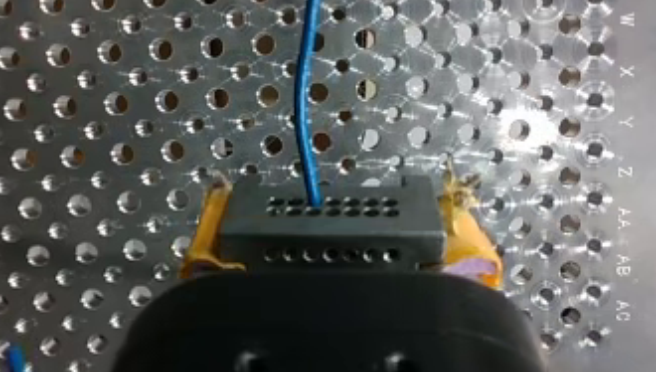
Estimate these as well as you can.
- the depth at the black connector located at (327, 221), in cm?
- Around 11.3 cm.
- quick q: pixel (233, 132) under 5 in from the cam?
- No.
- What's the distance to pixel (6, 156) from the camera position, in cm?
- I'd estimate 24.4 cm.
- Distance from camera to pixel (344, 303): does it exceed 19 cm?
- No.
